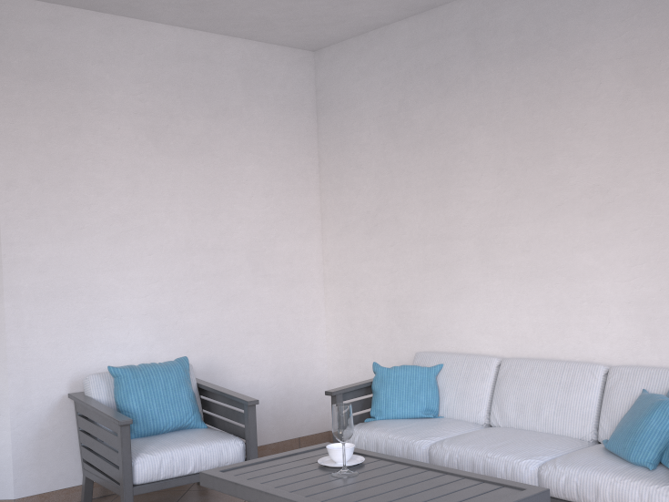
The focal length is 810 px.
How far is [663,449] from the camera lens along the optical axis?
333 centimetres

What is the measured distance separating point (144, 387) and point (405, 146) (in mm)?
2252

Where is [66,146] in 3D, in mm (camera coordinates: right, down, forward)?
(-1559, -608, 4766)

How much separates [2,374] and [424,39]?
3222mm

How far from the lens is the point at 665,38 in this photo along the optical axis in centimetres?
395

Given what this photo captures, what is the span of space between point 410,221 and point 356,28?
136 cm

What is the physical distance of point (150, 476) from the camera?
162 inches

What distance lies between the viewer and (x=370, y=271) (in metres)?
5.58

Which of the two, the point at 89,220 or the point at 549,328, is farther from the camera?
the point at 89,220

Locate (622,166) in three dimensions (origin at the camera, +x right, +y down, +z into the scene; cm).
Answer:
(148, -43, 413)

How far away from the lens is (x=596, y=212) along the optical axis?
4248mm

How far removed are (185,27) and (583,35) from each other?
8.27 feet

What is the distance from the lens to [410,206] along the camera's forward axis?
5285 mm

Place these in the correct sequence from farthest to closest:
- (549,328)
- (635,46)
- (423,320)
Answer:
(423,320)
(549,328)
(635,46)

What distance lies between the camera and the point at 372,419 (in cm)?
467

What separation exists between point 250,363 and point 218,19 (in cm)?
226

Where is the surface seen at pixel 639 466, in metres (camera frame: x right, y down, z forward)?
(1.29, 0.91, 3.36)

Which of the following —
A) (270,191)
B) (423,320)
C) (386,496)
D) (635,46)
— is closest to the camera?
(386,496)

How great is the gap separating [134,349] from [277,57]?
2.29m

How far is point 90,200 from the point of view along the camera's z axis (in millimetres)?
4841

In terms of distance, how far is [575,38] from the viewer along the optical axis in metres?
4.33

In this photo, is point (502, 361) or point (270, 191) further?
point (270, 191)

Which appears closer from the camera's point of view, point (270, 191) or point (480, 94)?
point (480, 94)
